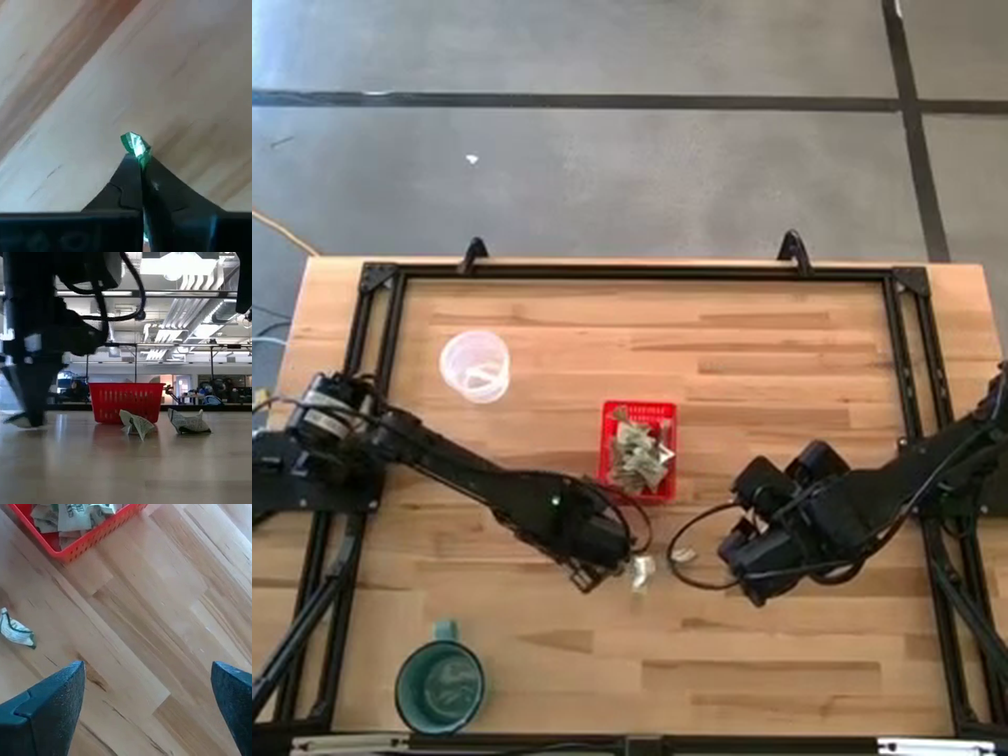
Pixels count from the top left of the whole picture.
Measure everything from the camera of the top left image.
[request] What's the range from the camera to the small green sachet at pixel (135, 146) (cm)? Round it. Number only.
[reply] 11
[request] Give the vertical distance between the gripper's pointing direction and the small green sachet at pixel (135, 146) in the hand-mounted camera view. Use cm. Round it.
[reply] up 1
